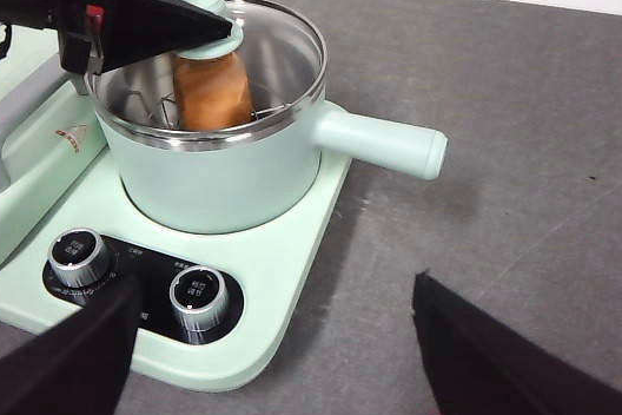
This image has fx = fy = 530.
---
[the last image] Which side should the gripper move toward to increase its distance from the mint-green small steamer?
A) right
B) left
A
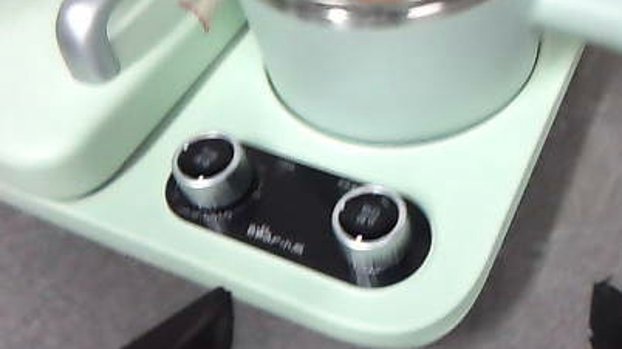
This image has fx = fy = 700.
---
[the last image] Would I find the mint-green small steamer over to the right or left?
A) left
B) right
B
